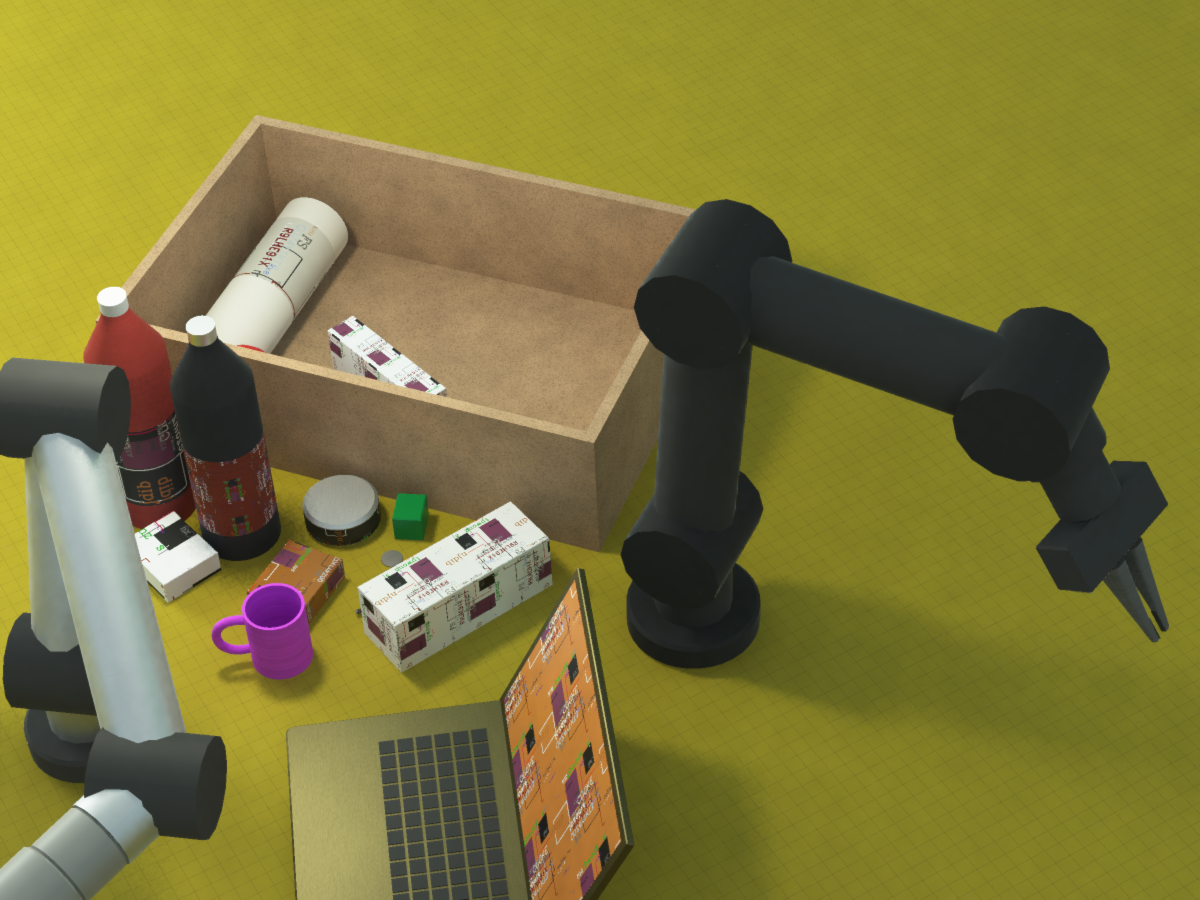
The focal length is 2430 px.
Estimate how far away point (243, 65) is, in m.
3.35
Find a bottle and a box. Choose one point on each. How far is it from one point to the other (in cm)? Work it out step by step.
Bottle: at (224, 446), depth: about 256.5 cm
Box: at (304, 574), depth: about 263.0 cm
Gap in the image plane: about 15.8 cm
Depth gap = 263.0 - 256.5 = 6.5 cm
Straight-line distance = sqrt(gap in the image plane^2 + depth gap^2) = sqrt(15.8^2 + 6.5^2) = 17.1 cm
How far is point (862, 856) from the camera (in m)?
2.38
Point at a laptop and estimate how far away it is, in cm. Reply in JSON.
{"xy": [470, 787], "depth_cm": 244.1}
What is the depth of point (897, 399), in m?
2.84
